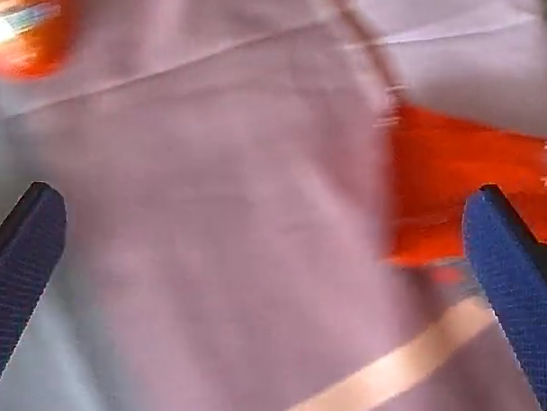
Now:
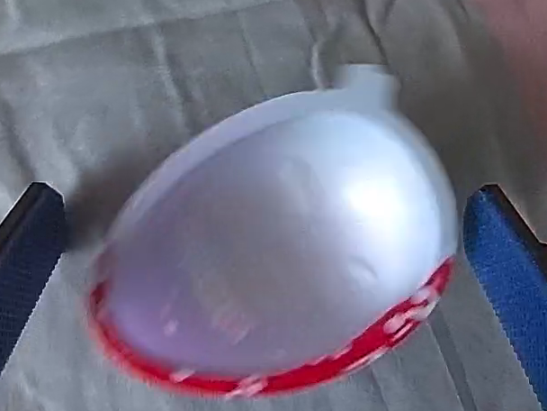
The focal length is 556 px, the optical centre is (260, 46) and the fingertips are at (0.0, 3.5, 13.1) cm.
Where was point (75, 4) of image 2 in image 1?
out of view
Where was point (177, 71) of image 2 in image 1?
out of view
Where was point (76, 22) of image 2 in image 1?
out of view
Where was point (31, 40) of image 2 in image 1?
out of view
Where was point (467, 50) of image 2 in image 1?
[15, 184]
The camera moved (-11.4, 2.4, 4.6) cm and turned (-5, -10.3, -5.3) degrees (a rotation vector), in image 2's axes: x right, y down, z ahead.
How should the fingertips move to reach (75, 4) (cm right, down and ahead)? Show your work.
Same point in image 1: out of view, so can't triangulate
Depth ≈ 14.2 cm
Right of the camera ≈ -4.9 cm
Down from the camera ≈ -1.1 cm
From the fingertips = (right, down, depth) - fingertips = (-4.9, -1.1, 14.2) - (0.0, 3.5, 13.1) = (-4.9, -4.6, 1.1) cm
Between the fingers? no
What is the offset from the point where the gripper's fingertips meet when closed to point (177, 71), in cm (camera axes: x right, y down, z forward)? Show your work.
Same point in image 1: out of view, so can't triangulate
Depth ≈ 13.7 cm
Right of the camera = (x - centre x) * depth / focal length = (177 - 260) * 13.7 / 556 = -2.0 cm
Down from the camera = (y - centre y) * depth / focal length = (71 - 46) * 13.7 / 556 = 0.6 cm
From the fingertips = (right, down, depth) - fingertips = (-2.0, 0.6, 13.7) - (0.0, 3.5, 13.1) = (-2.0, -2.9, 0.6) cm
Between the fingers? no
